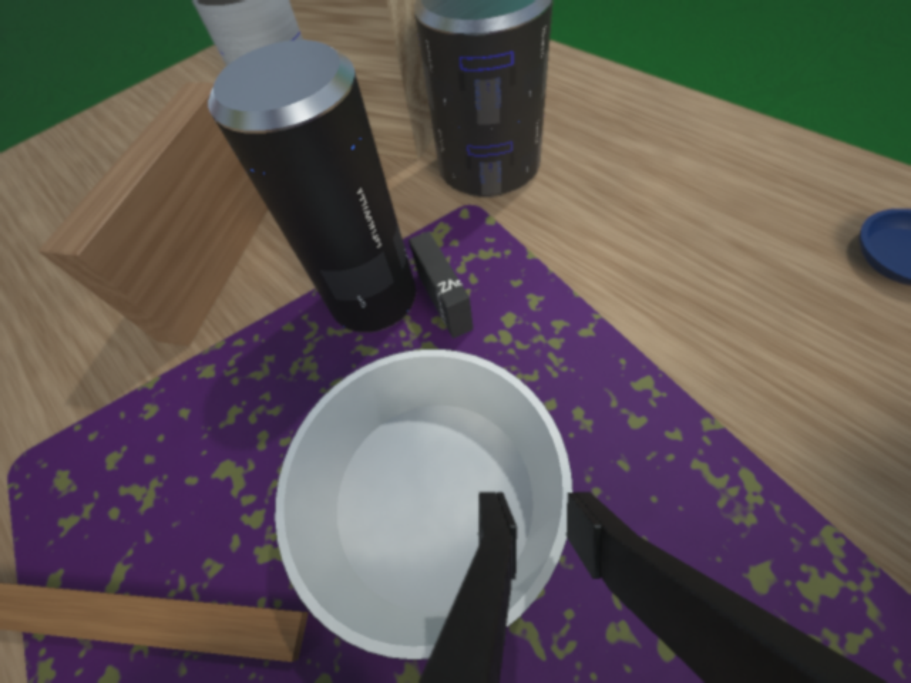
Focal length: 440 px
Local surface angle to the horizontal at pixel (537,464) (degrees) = 75
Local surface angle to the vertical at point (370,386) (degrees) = 14
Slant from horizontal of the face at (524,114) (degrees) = 90
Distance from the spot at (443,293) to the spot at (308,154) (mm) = 94
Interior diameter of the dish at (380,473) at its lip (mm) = 108
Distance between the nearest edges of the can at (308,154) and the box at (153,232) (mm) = 78
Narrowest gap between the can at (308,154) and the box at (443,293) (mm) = 4
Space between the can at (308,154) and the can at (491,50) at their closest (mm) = 76
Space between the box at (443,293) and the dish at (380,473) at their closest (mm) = 30
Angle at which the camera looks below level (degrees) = 59
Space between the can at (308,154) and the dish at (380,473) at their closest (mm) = 40
